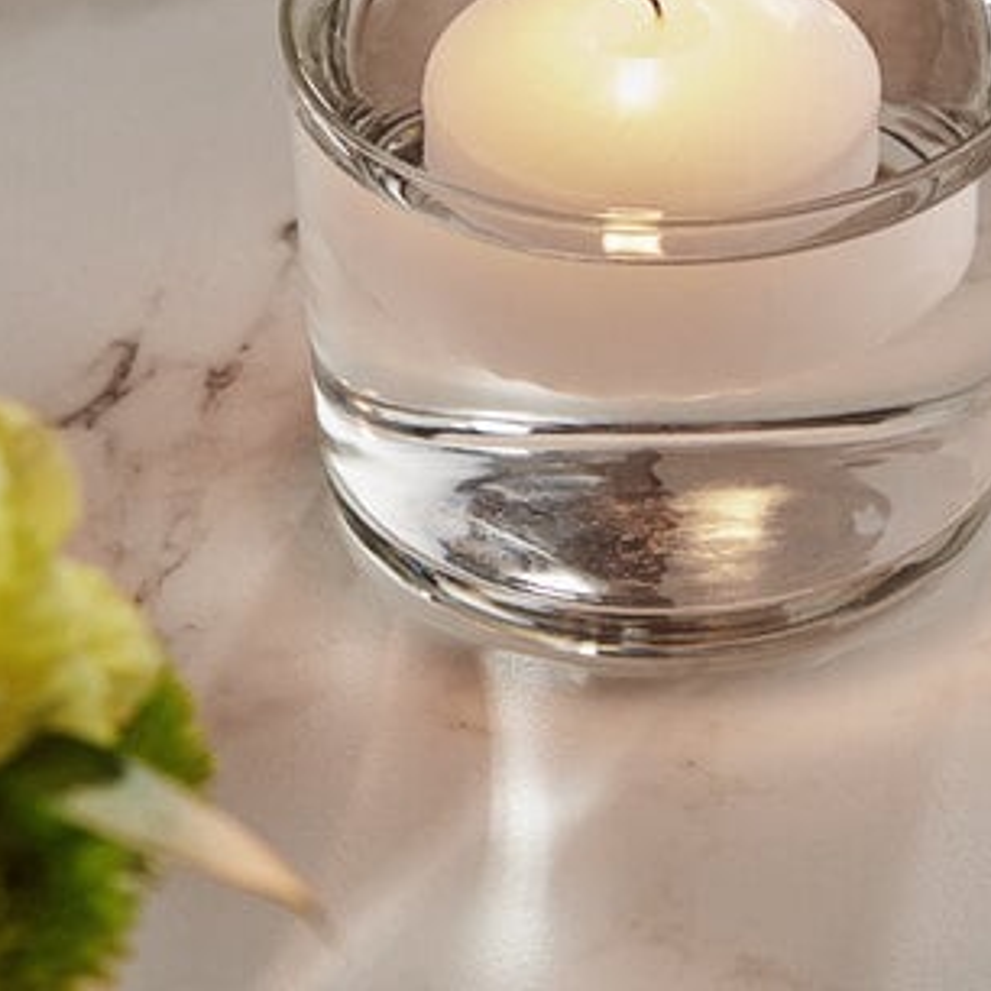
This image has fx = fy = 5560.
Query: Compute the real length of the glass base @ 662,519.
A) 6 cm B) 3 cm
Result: A
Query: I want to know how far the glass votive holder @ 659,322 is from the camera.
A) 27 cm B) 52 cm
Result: B
